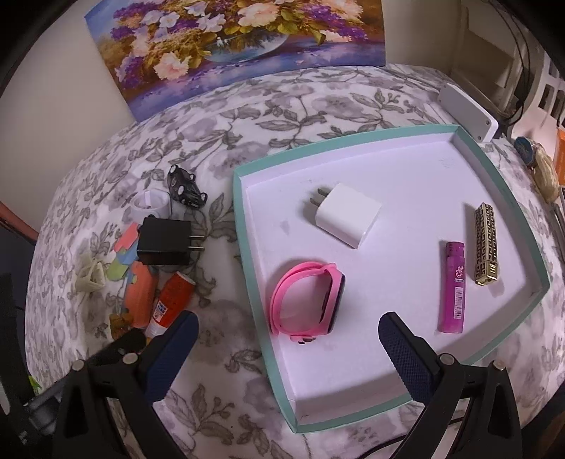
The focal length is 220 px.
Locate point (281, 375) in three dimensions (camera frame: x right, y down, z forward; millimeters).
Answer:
(-4, 89, 134)

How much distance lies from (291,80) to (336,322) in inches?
15.61

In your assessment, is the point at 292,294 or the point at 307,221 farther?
the point at 307,221

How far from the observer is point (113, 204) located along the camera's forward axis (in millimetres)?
272

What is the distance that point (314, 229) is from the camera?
19.1 cm

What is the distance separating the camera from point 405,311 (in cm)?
15.2

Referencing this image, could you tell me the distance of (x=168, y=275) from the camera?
0.667 feet

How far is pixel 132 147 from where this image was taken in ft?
1.095

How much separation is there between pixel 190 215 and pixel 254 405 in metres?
0.202

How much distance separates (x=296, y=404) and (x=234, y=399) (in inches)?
2.09

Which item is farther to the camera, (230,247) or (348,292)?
(230,247)

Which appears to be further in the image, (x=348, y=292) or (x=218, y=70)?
(x=218, y=70)

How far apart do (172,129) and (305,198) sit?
30.3 centimetres

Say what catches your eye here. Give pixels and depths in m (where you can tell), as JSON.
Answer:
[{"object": "toy car", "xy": [185, 189], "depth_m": 0.201}, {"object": "white cup", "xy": [150, 203], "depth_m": 0.225}, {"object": "white box", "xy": [470, 111]}, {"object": "teal tray", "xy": [244, 226], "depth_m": 0.180}, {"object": "gold lighter", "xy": [486, 244]}, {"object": "pink watch band", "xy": [307, 300]}]

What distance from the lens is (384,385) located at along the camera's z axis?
5.25 inches

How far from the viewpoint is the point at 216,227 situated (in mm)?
214

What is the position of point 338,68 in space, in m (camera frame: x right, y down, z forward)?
(0.105, -0.361, 0.314)

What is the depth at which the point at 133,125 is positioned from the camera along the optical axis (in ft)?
1.271
